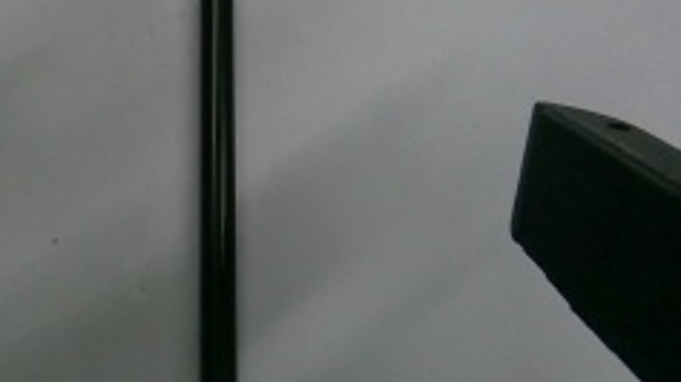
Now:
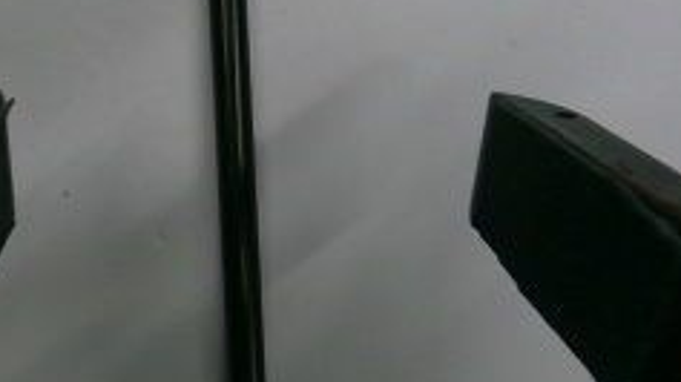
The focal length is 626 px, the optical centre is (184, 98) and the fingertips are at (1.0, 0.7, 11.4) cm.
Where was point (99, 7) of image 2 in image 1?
[100, 71]
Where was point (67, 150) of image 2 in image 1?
[58, 201]
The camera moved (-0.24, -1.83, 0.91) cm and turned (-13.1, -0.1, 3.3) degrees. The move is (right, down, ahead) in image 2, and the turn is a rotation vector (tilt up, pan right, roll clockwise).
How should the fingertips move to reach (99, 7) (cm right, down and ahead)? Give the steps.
In image 1: (100, 71)
Lens distortion: small
Without the rotation = (100, 71) rotated by (13.1, 0.1, -3.3) degrees = (92, -71)
Disparity in y = -71 - 7 = -78 px
Pixels from centre = -71 - 98 = -169 px
Depth = (focal length · move down - pixels from centre · move ahead) / disparity = (626 · (-1.83) - (-169) · 0.91) / (-78) = (-1145.58 - (-153.79)) / (-78) = -991.79 / (-78) = 12.7 cm
Right of the camera = (x - centre x) · depth / focal length = (99 - 184) · 12.7 / 626 = -1.7 cm
Down from the camera = (y - centre y) · depth / focal length = (7 - 98) · 12.7 / 626 = -1.8 cm
Offset = (right, down, depth) - fingertips = (-1.7, -1.8, 12.7) - (1.0, 0.7, 11.4) = (-2.7, -2.5, 1.3) cm
Between the fingers? no
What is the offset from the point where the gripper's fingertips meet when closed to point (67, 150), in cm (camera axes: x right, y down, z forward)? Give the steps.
In image 1: (58, 201)
Lens distortion: small
Without the rotation = (58, 201) rotated by (13.1, 0.1, -3.3) degrees = (63, 64)
Disparity in y = 64 - 150 = -86 px
Pixels from centre = 64 - 98 = -34 px
Depth = (focal length · move down - pixels from centre · move ahead) / disparity = (626 · (-1.83) - (-34) · 0.91) / (-86) = (-1145.58 - (-30.94)) / (-86) = -1114.64 / (-86) = 13.0 cm
Right of the camera = (x - centre x) · depth / focal length = (67 - 184) · 13.0 / 626 = -2.4 cm
Down from the camera = (y - centre y) · depth / focal length = (150 - 98) · 13.0 / 626 = 1.1 cm
Offset = (right, down, depth) - fingertips = (-2.4, 1.1, 13.0) - (1.0, 0.7, 11.4) = (-3.4, 0.4, 1.6) cm
Between the fingers? maybe
